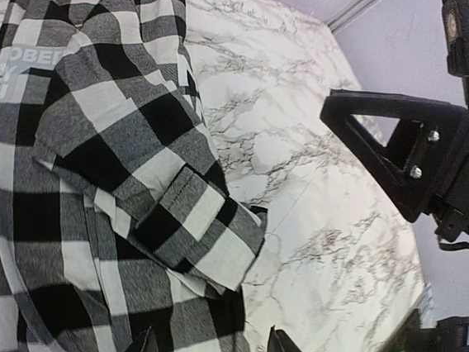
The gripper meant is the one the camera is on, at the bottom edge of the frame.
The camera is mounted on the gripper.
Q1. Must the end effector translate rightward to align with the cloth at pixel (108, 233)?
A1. No.

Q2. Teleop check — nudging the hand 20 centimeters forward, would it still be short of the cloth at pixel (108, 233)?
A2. No.

